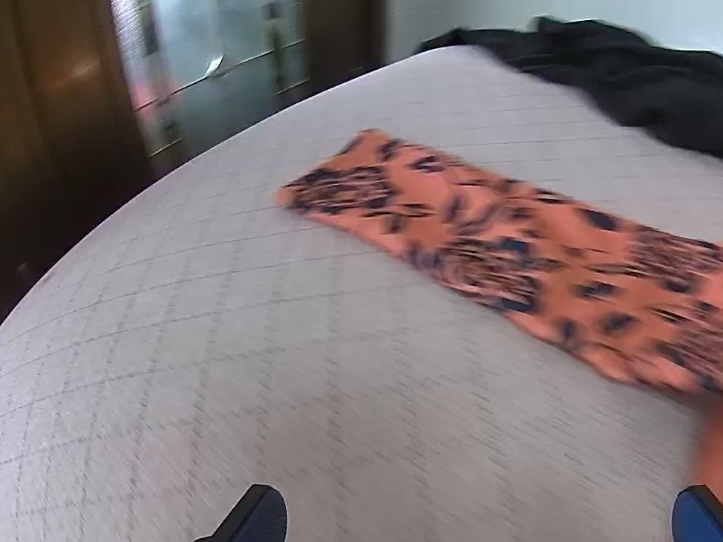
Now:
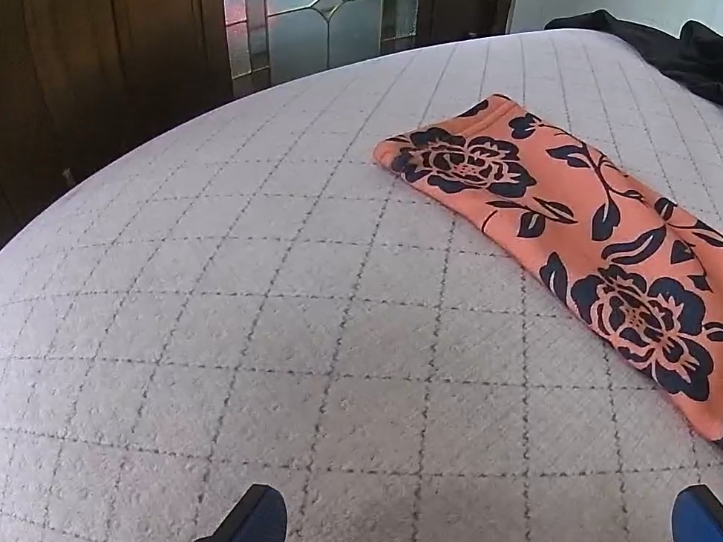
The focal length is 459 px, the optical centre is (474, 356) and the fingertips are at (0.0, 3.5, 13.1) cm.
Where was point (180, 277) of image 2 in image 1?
[154, 315]
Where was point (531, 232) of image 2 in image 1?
[396, 229]
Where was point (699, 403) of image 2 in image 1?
[534, 316]
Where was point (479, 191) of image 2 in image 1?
[357, 209]
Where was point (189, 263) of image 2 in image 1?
[159, 304]
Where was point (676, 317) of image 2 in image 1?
[512, 262]
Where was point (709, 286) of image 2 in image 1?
[543, 235]
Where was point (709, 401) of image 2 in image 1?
[543, 314]
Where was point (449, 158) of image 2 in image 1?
[333, 189]
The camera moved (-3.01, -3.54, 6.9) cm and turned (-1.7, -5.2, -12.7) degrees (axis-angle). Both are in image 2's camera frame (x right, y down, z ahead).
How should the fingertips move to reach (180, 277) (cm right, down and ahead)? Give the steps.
In image 1: (154, 315)
Lens distortion: too large to triangulate
Estimated depth ≈ 16.7 cm
Right of the camera ≈ -12.7 cm
Down from the camera ≈ -3.4 cm
From the fingertips = (right, down, depth) - fingertips = (-12.7, -3.4, 16.7) - (0.0, 3.5, 13.1) = (-12.7, -6.9, 3.6) cm
Between the fingers? no
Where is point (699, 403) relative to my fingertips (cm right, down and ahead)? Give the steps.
In image 1: (534, 316)
Lens distortion: too large to triangulate
Estimated depth ≈ 15.9 cm
Right of the camera ≈ 8.6 cm
Down from the camera ≈ 1.8 cm
From the fingertips = (right, down, depth) - fingertips = (8.6, 1.8, 15.9) - (0.0, 3.5, 13.1) = (8.6, -1.7, 2.8) cm
Between the fingers? no
